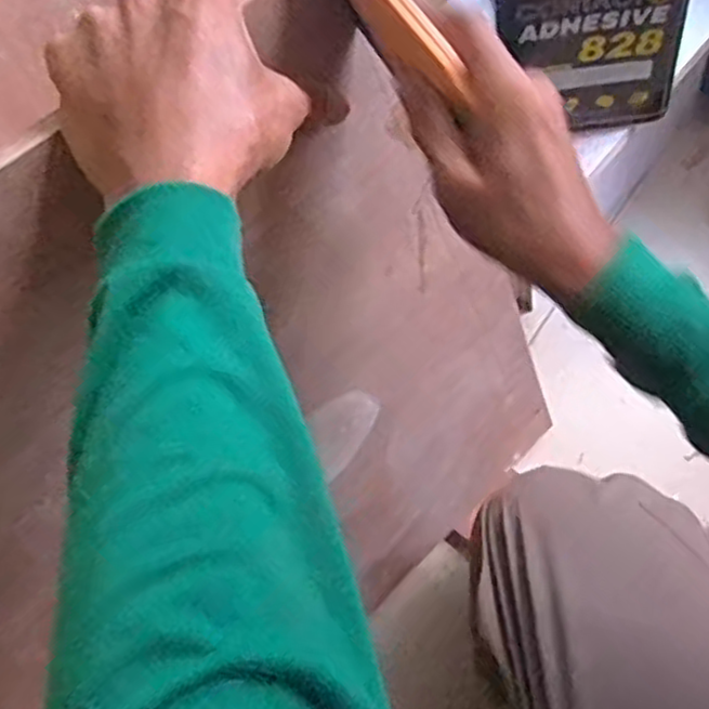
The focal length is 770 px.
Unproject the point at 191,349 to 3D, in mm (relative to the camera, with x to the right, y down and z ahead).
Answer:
(-56, -4, 293)

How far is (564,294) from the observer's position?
384mm

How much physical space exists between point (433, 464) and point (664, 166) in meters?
0.58

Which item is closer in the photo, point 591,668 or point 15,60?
point 591,668

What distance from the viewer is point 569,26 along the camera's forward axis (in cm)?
58.9

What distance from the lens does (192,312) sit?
11.76 inches

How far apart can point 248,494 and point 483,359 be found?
0.46 metres

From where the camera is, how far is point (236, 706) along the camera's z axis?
254 millimetres

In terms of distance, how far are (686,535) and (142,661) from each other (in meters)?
0.48

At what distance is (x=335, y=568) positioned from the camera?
311 mm

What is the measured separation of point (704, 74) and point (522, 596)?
740 millimetres

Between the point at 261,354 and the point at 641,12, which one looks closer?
the point at 261,354

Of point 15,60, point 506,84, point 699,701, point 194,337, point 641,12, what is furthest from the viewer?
point 15,60

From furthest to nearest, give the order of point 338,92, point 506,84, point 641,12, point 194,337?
point 641,12 > point 338,92 > point 506,84 > point 194,337

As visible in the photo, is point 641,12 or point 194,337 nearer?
point 194,337

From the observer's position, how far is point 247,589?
0.897 ft

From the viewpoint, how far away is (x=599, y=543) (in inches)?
23.70

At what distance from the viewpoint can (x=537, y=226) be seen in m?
0.37

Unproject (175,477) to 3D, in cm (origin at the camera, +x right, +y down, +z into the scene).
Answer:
(-5.5, 3.8, 27.3)

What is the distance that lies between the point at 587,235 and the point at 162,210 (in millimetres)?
200

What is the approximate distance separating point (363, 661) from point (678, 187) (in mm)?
914

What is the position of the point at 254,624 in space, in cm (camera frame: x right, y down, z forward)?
(-2.9, 8.5, 27.0)

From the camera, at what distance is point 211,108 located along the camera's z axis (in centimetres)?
33.6
